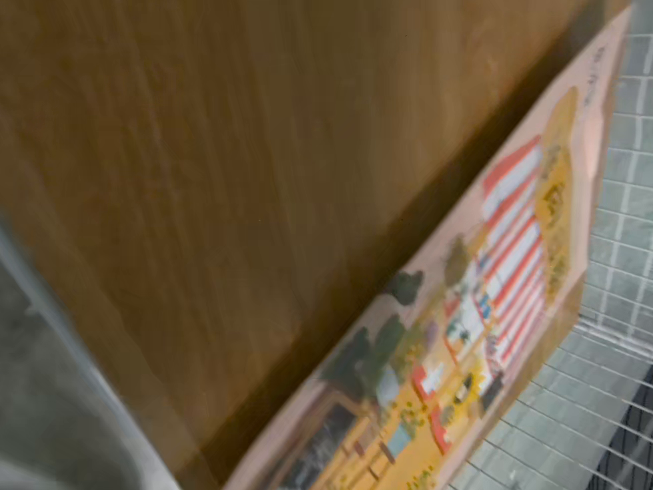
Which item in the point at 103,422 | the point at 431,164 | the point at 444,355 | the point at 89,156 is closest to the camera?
the point at 89,156

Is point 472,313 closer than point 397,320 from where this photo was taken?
No

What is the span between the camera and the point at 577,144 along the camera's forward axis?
0.519ft

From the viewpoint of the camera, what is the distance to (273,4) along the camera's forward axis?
0.245ft

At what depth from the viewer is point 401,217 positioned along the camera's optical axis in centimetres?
11.4

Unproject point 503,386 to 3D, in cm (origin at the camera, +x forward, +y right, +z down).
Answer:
(18.9, 7.1, 5.5)

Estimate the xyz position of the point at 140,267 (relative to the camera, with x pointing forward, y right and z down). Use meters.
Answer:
(0.072, -0.031, 0.004)

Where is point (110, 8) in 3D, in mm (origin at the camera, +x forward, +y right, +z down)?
(58, -29, -29)

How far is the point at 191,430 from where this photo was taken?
8.8 centimetres

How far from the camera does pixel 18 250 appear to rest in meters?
0.064

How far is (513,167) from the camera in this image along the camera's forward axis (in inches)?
5.23

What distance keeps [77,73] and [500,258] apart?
0.127 m

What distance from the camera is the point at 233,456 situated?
98mm

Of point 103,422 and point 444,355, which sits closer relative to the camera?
point 103,422

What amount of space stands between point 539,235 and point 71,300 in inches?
5.86

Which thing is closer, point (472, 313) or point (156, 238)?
point (156, 238)

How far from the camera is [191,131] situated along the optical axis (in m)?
0.071

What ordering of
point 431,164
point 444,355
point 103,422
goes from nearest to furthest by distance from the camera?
point 103,422 < point 431,164 < point 444,355

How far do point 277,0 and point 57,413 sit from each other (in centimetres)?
7.8

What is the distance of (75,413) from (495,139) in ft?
0.403

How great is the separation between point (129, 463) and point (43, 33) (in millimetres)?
76

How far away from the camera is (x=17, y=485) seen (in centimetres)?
7.4
